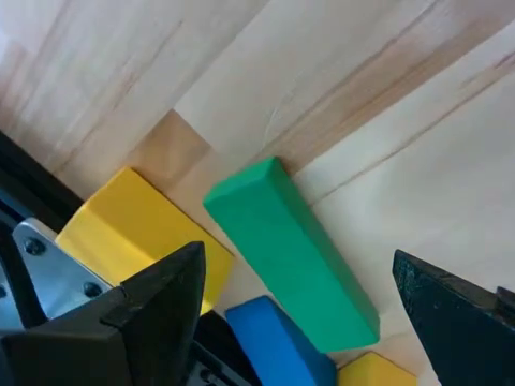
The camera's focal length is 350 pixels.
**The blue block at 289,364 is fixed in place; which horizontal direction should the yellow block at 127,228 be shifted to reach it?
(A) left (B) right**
(B) right

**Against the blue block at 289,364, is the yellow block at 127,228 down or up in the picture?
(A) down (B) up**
(B) up

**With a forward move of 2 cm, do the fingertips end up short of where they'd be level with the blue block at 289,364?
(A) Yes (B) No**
(A) Yes

